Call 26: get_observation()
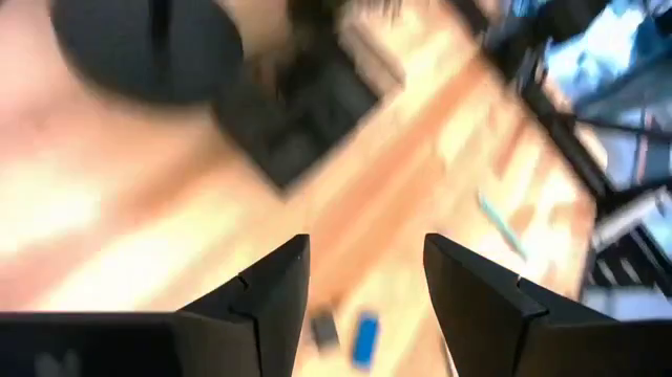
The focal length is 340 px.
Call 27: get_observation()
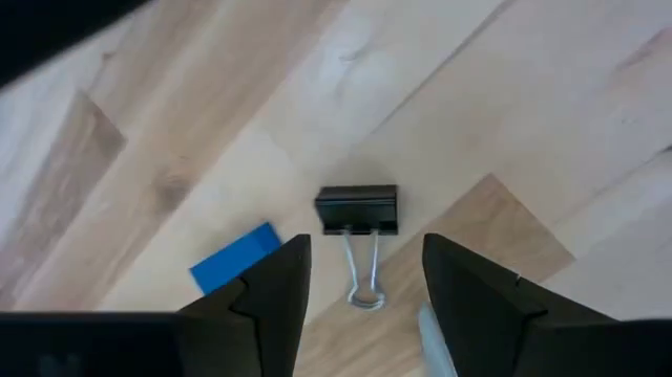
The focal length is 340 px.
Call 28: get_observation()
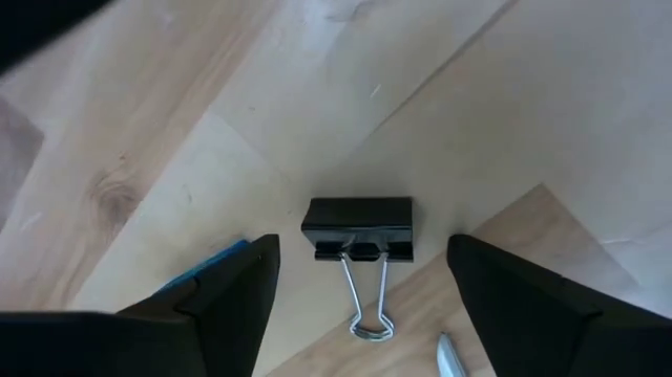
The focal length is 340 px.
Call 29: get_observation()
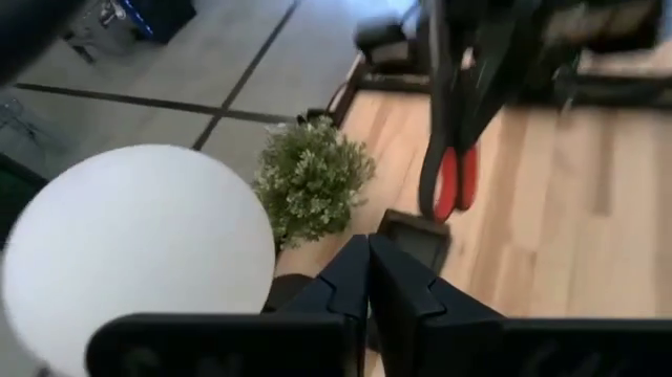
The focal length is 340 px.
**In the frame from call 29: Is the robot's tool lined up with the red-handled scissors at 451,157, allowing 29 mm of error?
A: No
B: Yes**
A

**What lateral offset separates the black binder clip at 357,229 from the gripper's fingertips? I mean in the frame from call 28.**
left 5 mm

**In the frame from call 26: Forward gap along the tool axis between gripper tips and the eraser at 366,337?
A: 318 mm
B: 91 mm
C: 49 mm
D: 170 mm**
D

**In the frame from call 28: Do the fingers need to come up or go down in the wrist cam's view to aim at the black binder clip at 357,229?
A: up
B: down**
A

